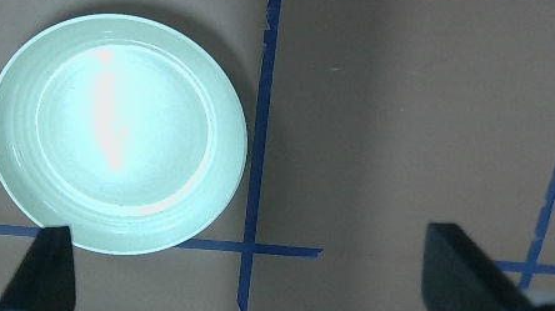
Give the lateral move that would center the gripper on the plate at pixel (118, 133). Probably 3.4 in to the left.
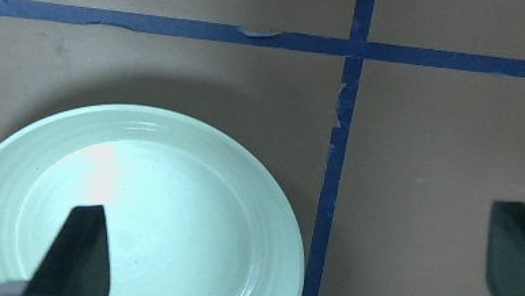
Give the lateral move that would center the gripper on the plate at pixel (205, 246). Probably 1.7 in to the left.
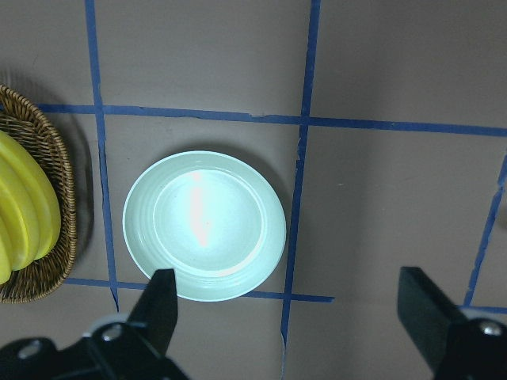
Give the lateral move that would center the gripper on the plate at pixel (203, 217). Probably 3.5 in to the left.
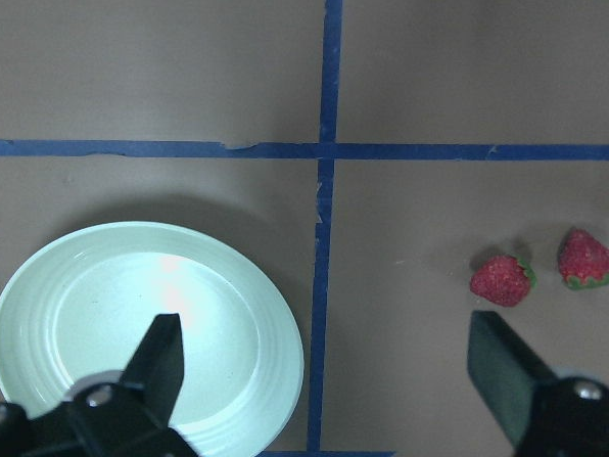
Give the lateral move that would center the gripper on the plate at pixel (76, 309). Probably 6.0 in to the left.
